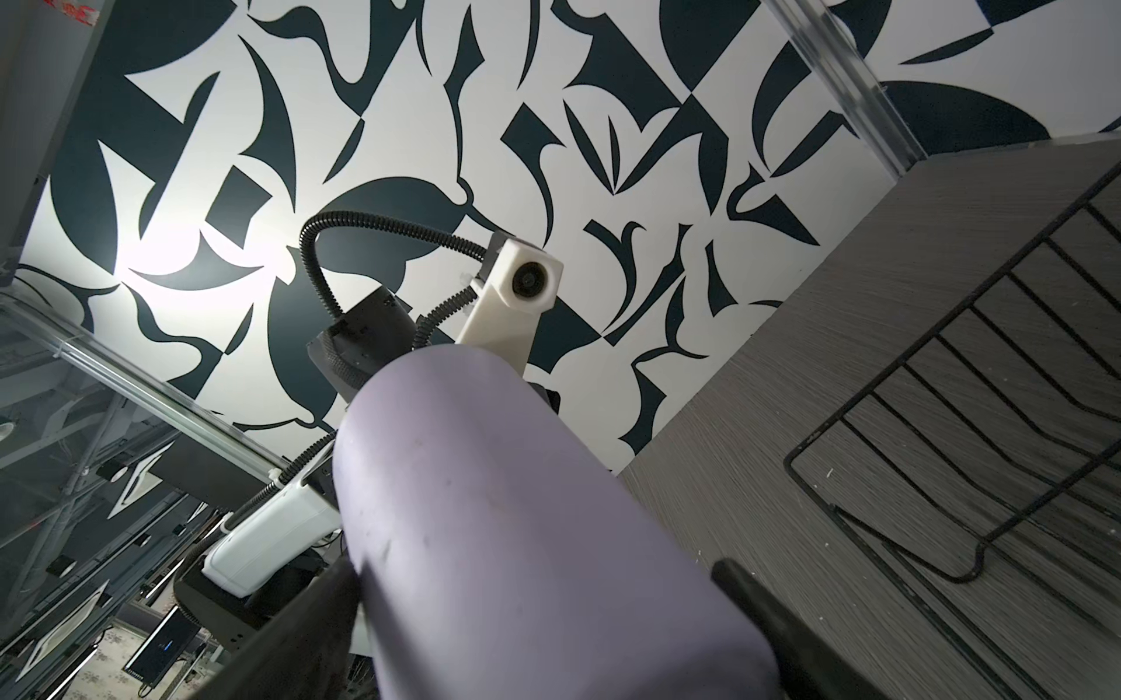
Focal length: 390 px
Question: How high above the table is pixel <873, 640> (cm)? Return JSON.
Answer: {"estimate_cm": 0.0}

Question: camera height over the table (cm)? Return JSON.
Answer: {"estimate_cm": 37.9}

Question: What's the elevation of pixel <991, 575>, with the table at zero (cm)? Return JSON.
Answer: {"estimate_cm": 0.0}

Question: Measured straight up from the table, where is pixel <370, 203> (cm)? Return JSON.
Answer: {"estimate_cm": 52.9}

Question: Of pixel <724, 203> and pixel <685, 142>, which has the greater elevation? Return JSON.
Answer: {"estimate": "pixel <685, 142>"}

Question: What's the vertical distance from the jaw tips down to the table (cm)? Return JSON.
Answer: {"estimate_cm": 32.3}

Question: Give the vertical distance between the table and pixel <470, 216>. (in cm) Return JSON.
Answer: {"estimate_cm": 40.9}

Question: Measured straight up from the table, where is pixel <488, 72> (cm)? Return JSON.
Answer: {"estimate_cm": 49.4}

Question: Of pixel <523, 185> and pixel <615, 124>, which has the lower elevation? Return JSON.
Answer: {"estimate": "pixel <615, 124>"}

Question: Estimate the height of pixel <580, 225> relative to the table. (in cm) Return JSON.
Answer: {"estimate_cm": 27.9}

